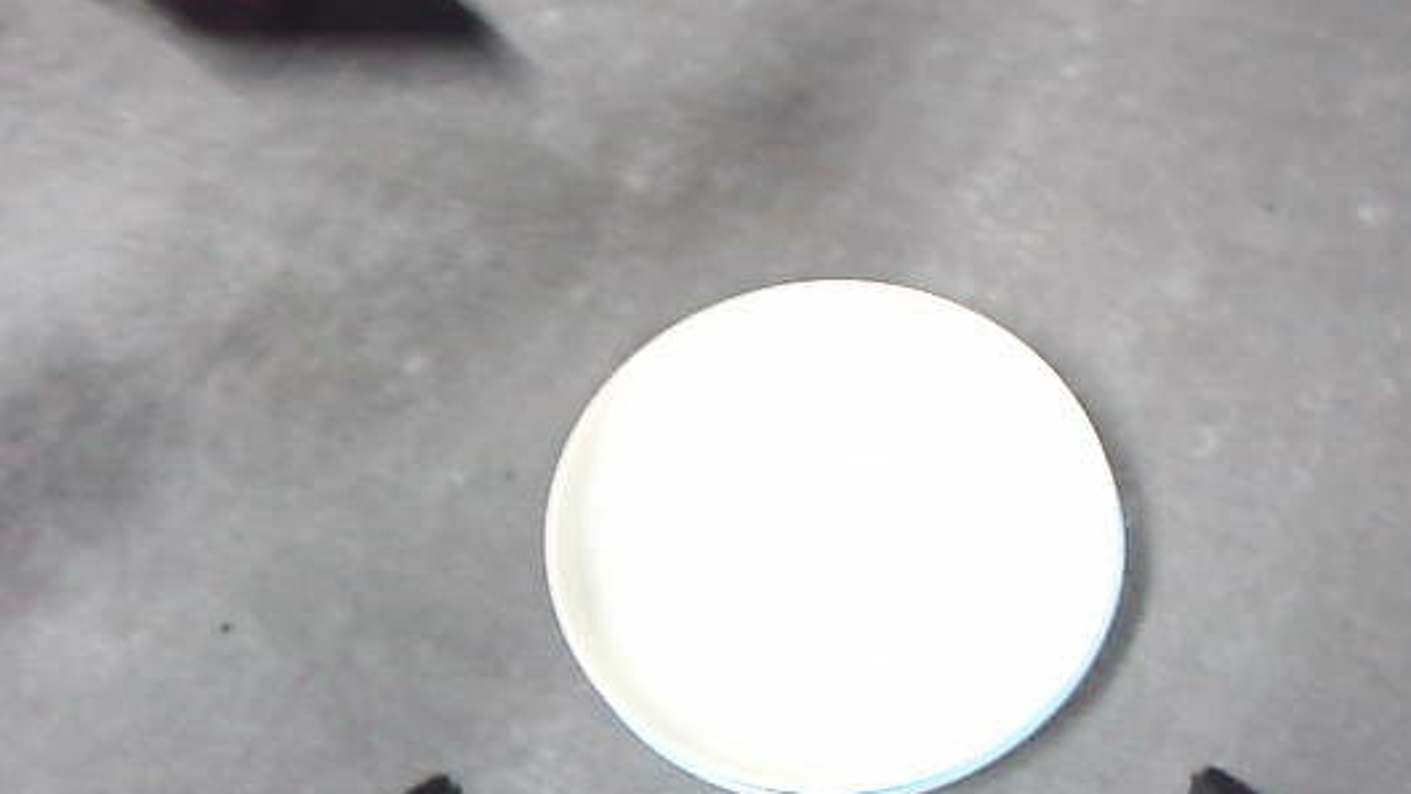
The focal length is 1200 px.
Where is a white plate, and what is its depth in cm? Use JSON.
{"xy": [831, 542], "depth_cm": 45.3}
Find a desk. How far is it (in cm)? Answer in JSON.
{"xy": [1391, 238], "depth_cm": 50.1}
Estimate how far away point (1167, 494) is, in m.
0.453
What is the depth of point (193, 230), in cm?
58.3
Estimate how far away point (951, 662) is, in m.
0.424
